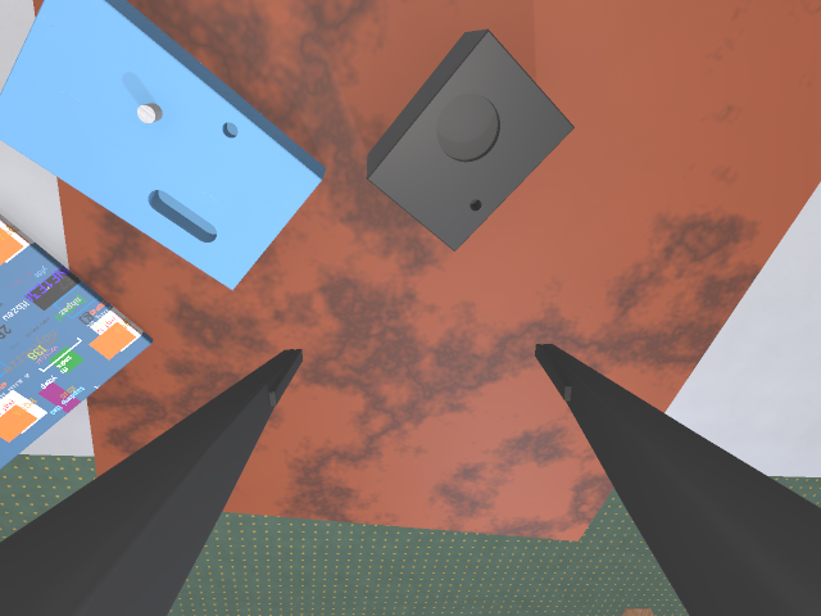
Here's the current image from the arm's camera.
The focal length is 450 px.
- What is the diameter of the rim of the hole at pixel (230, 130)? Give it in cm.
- 0.6 cm
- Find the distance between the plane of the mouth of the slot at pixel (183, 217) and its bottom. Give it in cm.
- 1.0 cm
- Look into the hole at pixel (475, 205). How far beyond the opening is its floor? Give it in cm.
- 0.9 cm
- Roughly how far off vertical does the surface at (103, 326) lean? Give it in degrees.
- 69°
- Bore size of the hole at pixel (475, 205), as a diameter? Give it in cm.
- 0.5 cm
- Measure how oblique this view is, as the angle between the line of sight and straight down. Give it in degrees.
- 30°
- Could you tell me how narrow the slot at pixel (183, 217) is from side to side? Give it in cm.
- 1.0 cm
